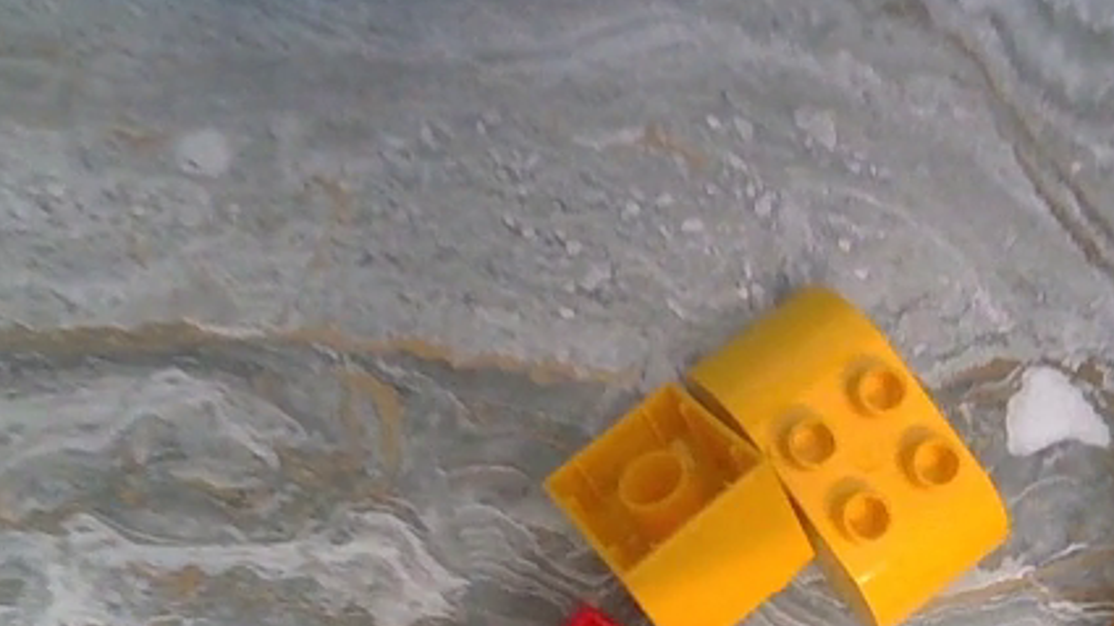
**Which direction, as seen by the camera, would carry the yellow lego @ x=900, y=509 away from the yellow-orange curved lego @ x=672, y=498 rather than toward it: right or left?
(A) right (B) left**
A

**Which way, right or left in the image, would the yellow-orange curved lego @ x=672, y=498 be shoved if the yellow lego @ x=900, y=509 were pushed straight into it?
(A) left (B) right**
A

